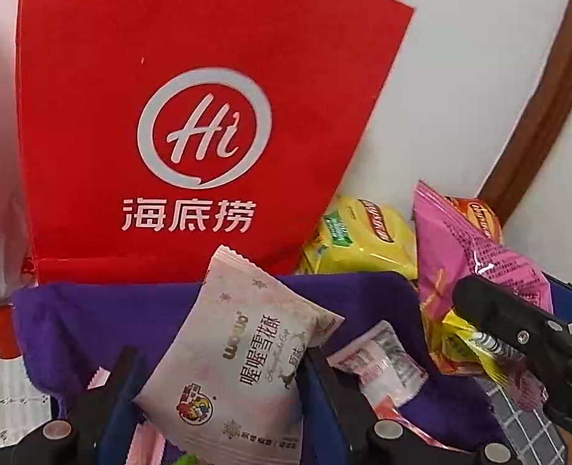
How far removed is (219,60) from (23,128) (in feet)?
0.387

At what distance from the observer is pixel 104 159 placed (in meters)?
0.211

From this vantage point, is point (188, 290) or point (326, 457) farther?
point (188, 290)

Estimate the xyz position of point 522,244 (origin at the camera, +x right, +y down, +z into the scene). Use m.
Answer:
(0.445, 0.014, 0.622)

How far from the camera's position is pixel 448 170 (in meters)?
0.575

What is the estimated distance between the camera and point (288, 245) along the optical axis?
32.4 cm

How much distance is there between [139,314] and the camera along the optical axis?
263 millimetres

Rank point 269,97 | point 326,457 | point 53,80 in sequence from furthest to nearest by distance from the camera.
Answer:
point 269,97
point 53,80
point 326,457

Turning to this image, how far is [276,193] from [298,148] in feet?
0.128

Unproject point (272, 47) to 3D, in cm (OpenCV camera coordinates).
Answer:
(-0.4, -10.8, 20.7)

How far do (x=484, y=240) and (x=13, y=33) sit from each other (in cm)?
33.6

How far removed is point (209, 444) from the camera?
9.3 centimetres

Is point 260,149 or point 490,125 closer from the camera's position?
point 260,149

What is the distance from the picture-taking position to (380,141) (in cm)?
46.9

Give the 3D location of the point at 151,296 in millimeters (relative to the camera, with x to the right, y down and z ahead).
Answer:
(-98, 47, 269)

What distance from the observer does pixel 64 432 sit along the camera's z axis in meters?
0.062

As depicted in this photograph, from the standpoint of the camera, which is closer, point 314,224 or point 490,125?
point 314,224

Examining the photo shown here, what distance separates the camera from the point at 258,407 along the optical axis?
0.326ft

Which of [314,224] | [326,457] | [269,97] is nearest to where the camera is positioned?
[326,457]

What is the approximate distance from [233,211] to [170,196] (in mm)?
50

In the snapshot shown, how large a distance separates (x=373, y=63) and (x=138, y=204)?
0.606ft

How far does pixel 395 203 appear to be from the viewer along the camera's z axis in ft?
1.854

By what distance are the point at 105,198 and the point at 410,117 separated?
1.262 feet
